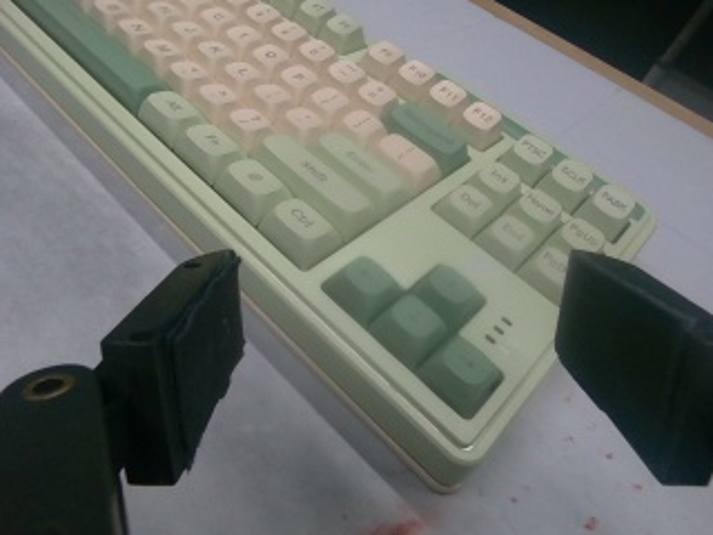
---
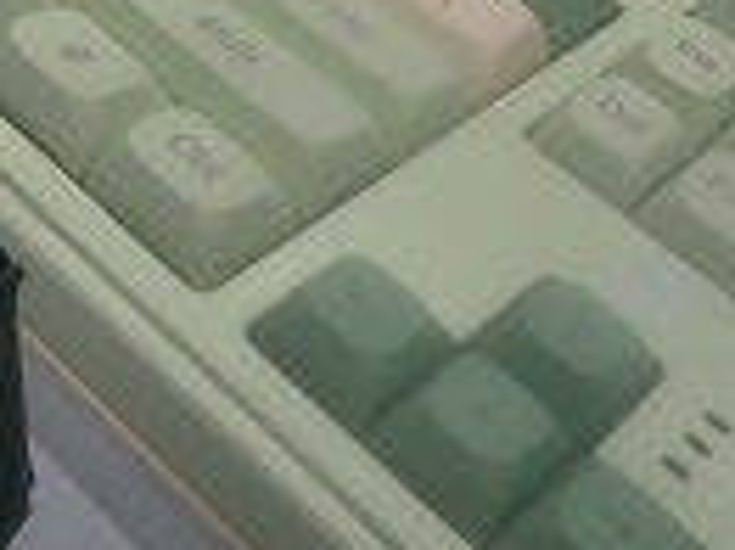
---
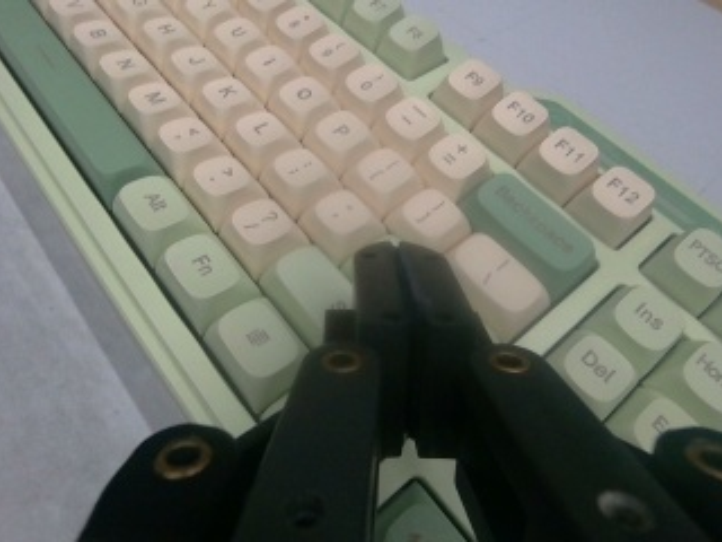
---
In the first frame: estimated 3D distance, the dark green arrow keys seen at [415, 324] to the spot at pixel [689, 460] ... 0.075 m
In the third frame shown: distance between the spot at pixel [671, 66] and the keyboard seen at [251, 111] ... 0.222 m
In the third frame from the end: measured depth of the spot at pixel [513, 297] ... 0.159 m
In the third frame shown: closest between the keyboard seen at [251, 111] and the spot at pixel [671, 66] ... the keyboard seen at [251, 111]
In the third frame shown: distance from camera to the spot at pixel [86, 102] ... 0.140 m
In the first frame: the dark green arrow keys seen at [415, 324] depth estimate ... 0.137 m
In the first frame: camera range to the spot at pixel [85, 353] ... 0.138 m
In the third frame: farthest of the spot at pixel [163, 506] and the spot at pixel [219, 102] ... the spot at pixel [219, 102]
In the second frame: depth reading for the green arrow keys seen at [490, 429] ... 0.136 m
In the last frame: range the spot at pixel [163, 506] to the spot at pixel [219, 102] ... 0.122 m
